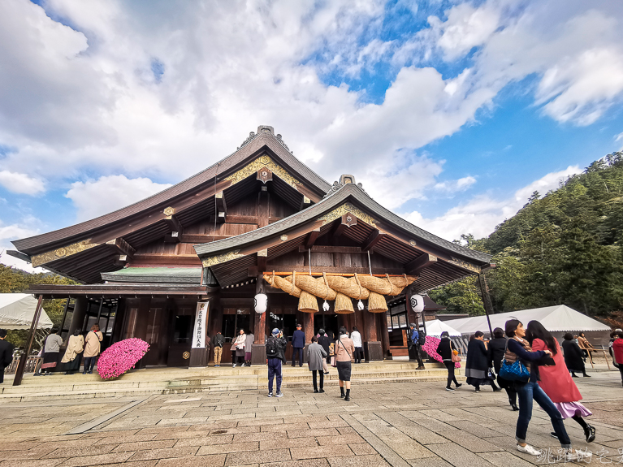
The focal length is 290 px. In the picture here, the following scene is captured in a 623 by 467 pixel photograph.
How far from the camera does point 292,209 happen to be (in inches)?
562

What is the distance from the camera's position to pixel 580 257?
25645 millimetres

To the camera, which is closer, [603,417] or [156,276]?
[603,417]

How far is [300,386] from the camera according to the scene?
27.1ft

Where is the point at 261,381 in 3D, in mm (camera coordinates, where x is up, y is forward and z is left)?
(-4182, 8220, 1433)

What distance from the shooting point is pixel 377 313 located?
1429 cm

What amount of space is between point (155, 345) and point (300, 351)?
19.1 feet

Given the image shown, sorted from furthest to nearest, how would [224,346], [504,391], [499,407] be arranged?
[224,346]
[504,391]
[499,407]

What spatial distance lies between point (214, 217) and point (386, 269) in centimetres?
775

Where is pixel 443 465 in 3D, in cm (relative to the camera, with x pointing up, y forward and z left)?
(-232, 292, -132)

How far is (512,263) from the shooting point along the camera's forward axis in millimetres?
40205

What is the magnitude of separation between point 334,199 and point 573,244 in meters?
28.0

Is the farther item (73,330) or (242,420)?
(73,330)

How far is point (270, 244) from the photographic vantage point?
982 centimetres

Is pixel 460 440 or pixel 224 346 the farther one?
pixel 224 346

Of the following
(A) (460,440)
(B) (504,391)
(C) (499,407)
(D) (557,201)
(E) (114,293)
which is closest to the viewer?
(A) (460,440)

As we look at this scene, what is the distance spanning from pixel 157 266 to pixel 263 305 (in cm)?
542

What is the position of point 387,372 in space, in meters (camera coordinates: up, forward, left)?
(-4.45, 9.36, -2.41)

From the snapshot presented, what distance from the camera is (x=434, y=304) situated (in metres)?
25.6

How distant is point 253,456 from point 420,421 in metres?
2.70

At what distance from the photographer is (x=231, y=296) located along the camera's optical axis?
41.0 ft

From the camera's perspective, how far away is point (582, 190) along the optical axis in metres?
54.3

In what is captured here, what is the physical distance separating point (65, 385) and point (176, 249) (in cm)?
576
